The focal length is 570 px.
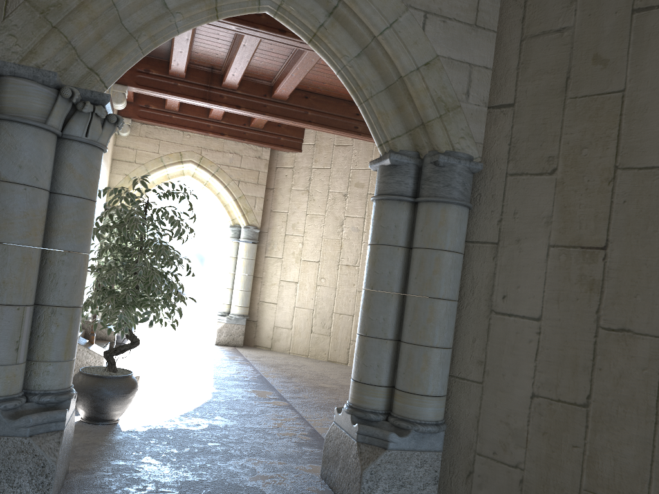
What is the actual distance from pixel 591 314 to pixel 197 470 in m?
2.09

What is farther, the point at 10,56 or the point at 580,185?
the point at 580,185

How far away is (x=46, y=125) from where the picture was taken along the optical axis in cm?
221

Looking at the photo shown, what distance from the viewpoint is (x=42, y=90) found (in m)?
2.21

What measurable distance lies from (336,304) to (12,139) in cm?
599

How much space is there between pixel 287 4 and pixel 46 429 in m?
2.13

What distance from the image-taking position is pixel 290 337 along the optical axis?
26.9ft

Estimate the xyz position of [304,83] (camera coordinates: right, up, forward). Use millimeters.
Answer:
(-295, 2198, 6607)

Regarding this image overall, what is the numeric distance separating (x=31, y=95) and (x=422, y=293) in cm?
185

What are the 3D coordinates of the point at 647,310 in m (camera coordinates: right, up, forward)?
(1.27, -0.15, 2.29)

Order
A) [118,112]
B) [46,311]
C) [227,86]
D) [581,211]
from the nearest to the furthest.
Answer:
[46,311]
[581,211]
[227,86]
[118,112]

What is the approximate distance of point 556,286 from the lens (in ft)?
8.35

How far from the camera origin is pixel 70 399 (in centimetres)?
245

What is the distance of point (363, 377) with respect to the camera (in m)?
2.83

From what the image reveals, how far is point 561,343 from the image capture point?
2.51m

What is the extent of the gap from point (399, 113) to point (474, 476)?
5.91 feet

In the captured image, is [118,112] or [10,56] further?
[118,112]

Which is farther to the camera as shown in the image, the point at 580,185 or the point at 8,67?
the point at 580,185

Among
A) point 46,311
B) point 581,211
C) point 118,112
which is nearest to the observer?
point 46,311

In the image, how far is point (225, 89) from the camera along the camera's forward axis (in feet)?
21.5

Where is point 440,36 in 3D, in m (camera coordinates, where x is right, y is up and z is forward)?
(0.53, 1.13, 2.72)

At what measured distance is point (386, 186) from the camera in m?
2.85

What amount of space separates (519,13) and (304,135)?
5.75 meters
